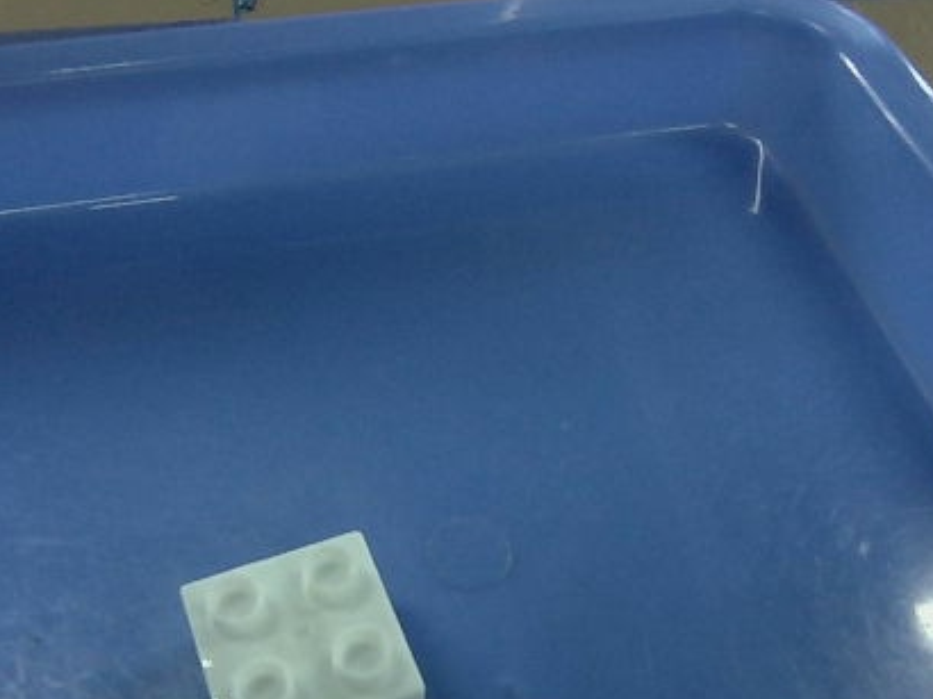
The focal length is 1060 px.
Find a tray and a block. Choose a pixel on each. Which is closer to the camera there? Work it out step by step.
Tray: at (752, 463), depth ≈ 21.9 cm
Block: at (317, 686), depth ≈ 16.7 cm
Depths: 16.7 < 21.9
Closer to the camera: block
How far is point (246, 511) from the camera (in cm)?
20.8
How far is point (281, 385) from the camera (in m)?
0.226
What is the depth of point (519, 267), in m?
0.251
